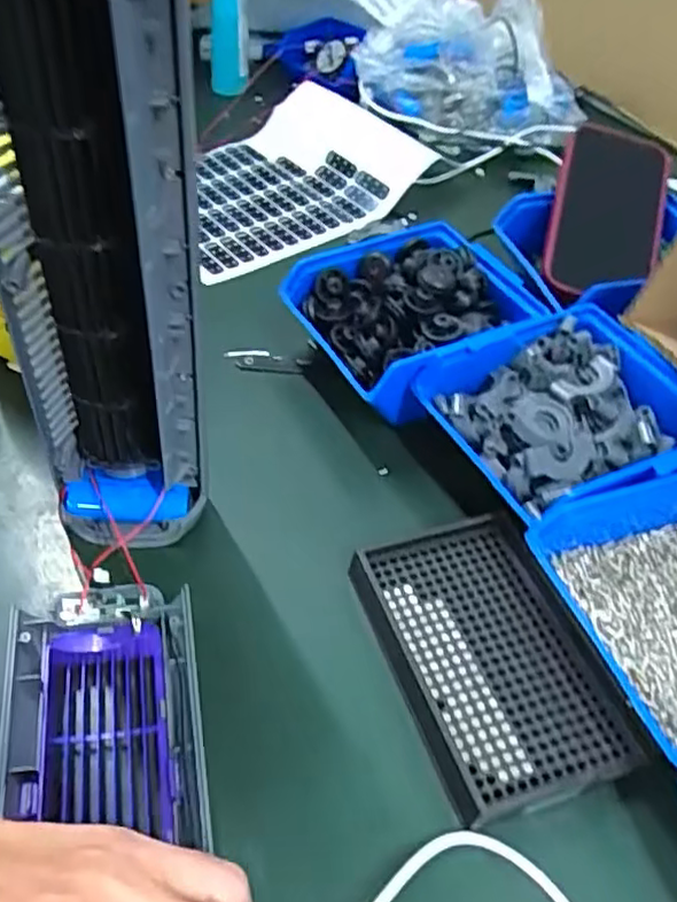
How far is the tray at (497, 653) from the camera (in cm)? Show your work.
Edges: (434, 531), (559, 799)
True span ≈ 14.4 cm
Span in pixels = √((559 − 434)² + (799 − 531)²) = 296 px
Focal length ≈ 710 px
Depth = focal length × true span / span in pixels = 710 × 14.4 / 296 = 34.5 cm
